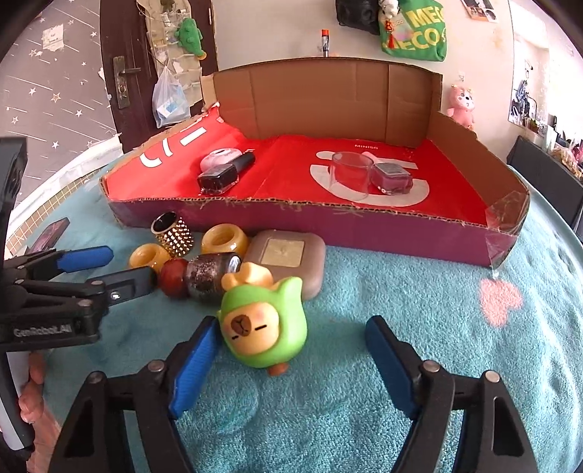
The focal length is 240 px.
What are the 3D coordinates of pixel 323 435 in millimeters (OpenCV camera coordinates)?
(14, 85, 73)

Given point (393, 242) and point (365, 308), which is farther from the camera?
point (393, 242)

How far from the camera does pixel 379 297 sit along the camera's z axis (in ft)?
0.424

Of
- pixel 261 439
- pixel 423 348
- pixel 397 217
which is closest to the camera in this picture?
pixel 261 439

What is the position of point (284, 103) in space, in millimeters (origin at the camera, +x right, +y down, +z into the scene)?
(-12, -216, 334)

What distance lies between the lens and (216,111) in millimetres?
351

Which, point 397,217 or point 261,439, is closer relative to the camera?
point 261,439

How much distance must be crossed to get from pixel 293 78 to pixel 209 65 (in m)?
1.230

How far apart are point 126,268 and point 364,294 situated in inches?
7.33

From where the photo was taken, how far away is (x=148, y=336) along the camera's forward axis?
0.375 ft

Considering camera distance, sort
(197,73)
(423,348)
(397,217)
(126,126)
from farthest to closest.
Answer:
1. (197,73)
2. (126,126)
3. (397,217)
4. (423,348)

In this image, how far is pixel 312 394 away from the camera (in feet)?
0.294

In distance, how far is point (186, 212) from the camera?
163 mm

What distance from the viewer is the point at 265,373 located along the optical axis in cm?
9.9

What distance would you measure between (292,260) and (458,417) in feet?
0.423

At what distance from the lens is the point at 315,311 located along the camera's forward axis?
12.5 centimetres

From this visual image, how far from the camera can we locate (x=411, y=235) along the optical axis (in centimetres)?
13.4

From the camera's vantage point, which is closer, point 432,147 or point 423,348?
point 423,348

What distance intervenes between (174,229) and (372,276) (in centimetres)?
13.9

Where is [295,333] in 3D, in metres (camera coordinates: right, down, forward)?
(0.002, 0.040, 0.092)

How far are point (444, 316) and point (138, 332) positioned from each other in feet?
0.624

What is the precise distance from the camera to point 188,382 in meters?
0.064

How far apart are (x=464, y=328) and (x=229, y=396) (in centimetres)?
13.7
